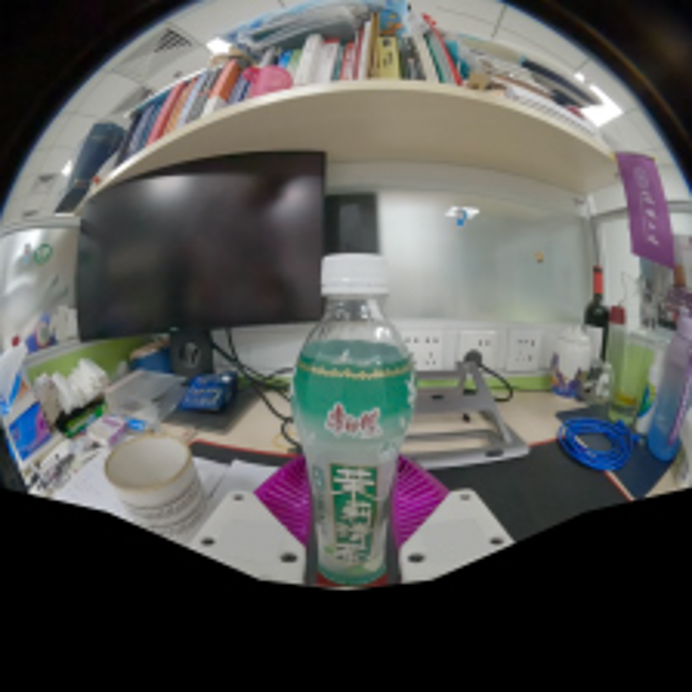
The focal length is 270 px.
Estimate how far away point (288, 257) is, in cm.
43.1
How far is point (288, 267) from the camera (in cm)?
43.5
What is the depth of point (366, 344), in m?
0.10
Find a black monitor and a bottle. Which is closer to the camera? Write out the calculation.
Black monitor: pixel (223, 242), depth ≈ 40.1 cm
Bottle: pixel (353, 384), depth ≈ 9.5 cm
Depths: 9.5 < 40.1
Closer to the camera: bottle
